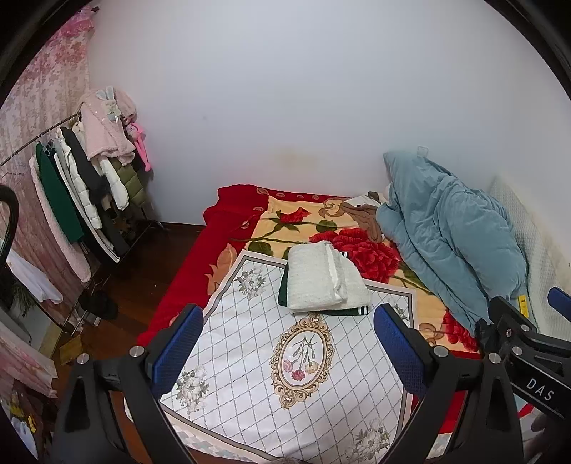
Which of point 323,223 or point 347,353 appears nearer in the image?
point 347,353

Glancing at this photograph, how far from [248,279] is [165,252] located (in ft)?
3.551

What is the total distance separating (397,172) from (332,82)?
0.581m

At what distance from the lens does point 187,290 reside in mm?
833

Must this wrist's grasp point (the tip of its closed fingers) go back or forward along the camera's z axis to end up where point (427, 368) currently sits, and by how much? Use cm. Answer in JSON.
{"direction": "back", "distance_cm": 6.9}

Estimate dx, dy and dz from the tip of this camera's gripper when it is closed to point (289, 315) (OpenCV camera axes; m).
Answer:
(0.008, 0.232, 0.639)

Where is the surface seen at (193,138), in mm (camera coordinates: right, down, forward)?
(-611, -681, 1244)

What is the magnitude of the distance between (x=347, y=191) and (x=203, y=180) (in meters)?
0.995

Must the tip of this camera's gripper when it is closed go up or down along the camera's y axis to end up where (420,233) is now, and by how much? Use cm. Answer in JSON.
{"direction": "up", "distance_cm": 7.5}

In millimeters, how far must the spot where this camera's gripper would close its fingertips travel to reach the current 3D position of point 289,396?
600

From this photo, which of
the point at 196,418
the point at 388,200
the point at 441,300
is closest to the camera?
the point at 196,418

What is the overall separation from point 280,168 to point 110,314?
1545mm

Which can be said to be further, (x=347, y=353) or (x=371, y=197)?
(x=371, y=197)

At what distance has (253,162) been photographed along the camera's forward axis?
131.4 centimetres

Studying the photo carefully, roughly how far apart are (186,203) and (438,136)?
1.850 meters

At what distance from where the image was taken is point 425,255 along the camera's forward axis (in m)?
0.835

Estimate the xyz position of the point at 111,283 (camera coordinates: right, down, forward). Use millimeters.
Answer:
(-1404, 335, 1325)

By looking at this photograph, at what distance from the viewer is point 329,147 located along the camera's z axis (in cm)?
117.1

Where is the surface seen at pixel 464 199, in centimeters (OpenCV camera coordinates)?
(76.9, -18.5, 71.4)

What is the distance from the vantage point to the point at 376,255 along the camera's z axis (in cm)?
98.7

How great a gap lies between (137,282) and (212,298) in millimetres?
998

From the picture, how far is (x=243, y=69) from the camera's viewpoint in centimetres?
91.3

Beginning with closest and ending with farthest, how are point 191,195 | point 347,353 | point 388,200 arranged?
point 347,353 → point 388,200 → point 191,195

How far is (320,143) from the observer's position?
3.819 ft

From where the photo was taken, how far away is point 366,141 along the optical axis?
109.8 cm

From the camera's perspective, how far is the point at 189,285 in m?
0.855

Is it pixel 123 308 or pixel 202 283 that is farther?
pixel 123 308
